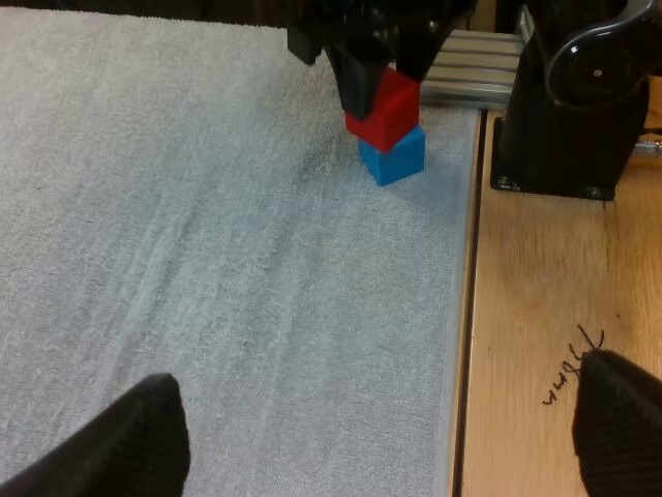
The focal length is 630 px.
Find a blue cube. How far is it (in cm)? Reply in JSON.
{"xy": [403, 161], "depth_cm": 49.3}
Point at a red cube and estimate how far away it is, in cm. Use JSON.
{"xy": [391, 119], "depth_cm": 44.7}
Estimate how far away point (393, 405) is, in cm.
40.1
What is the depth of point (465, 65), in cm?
55.6
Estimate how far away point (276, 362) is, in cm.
42.1
